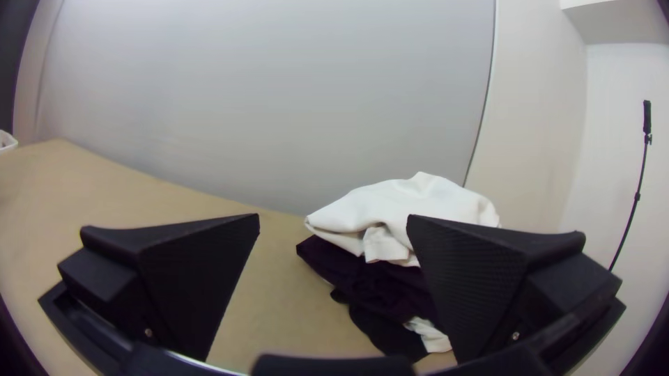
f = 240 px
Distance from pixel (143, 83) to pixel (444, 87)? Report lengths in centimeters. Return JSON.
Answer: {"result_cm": 90.2}
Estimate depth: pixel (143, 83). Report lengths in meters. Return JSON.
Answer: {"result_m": 0.508}
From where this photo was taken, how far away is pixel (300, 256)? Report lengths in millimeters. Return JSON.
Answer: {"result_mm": 370}
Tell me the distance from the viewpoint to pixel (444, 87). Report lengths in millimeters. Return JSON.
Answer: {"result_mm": 648}
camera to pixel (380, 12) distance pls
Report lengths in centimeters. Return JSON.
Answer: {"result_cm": 58.0}
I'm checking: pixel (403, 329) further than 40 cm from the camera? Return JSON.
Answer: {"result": false}
